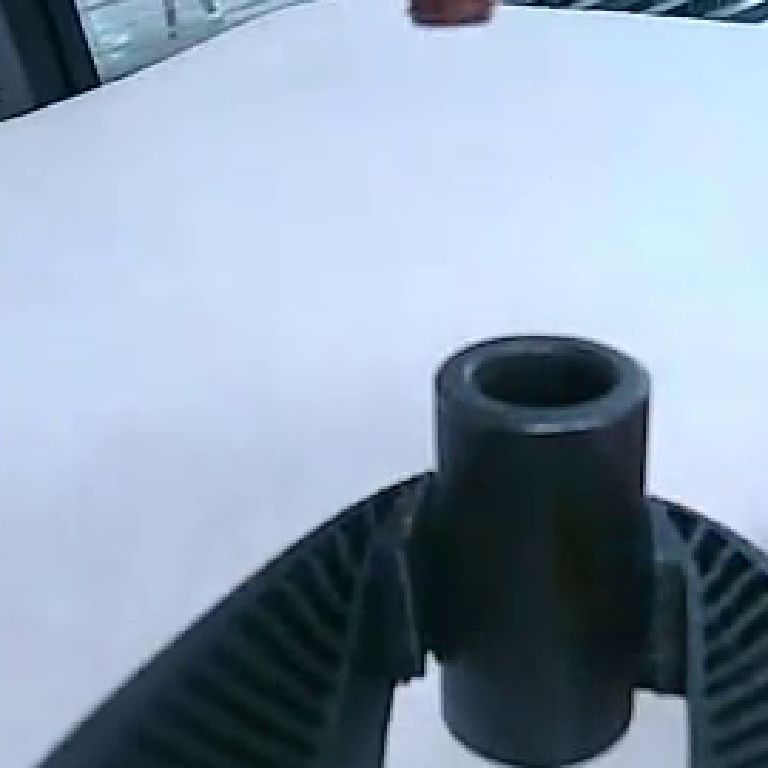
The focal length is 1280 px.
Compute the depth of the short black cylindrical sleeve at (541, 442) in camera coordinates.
10.7 cm
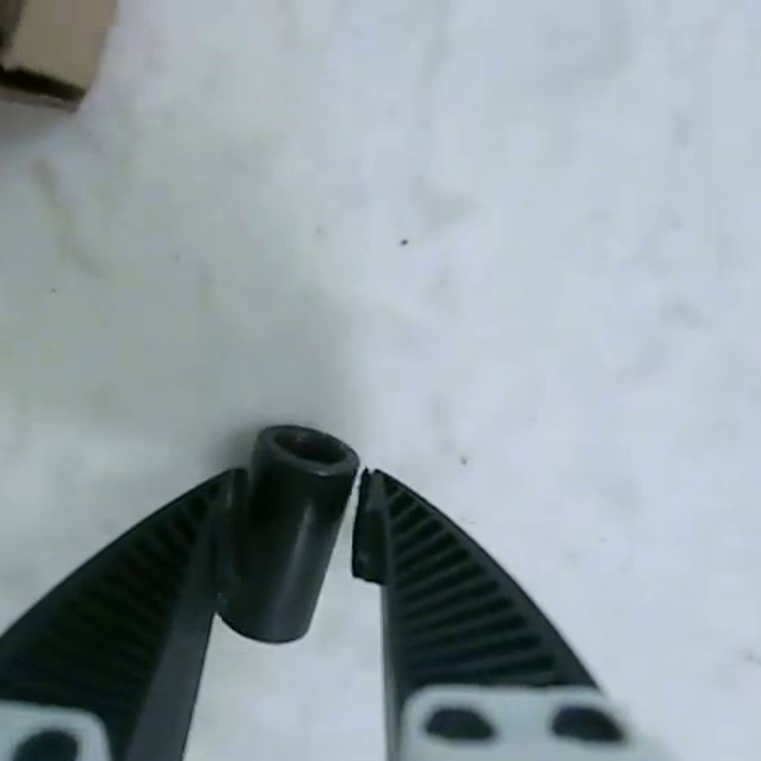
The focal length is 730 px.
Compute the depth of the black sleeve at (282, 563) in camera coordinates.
12.1 cm
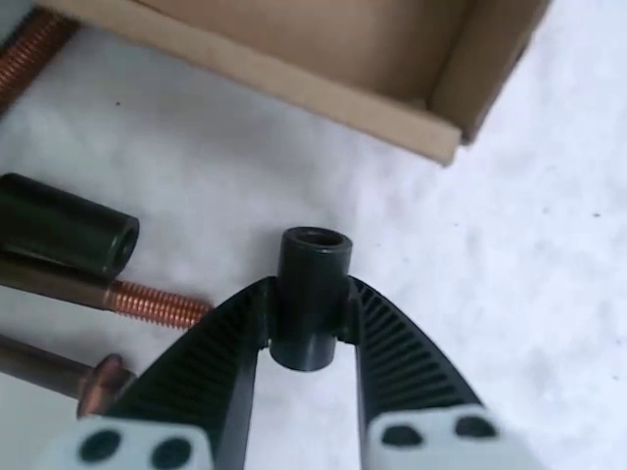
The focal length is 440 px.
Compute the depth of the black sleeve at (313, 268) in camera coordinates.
11.1 cm
